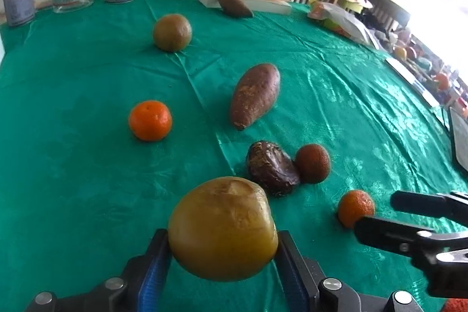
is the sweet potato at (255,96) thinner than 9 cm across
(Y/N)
Y.
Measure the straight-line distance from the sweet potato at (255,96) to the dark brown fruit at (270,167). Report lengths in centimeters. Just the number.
7.3
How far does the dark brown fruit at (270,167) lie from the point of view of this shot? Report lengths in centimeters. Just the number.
16.7
